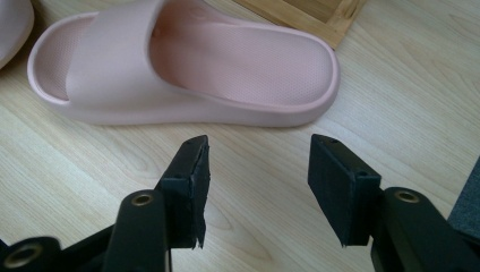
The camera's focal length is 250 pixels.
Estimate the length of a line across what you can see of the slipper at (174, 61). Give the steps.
Actual size ≈ 25.1 cm
Edges: (28, 60), (337, 64)
Apparent size = √((337 − 28)² + (64 − 60)²) = 309 px
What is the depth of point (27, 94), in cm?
23.6
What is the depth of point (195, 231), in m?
0.076
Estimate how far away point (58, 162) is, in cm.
22.0
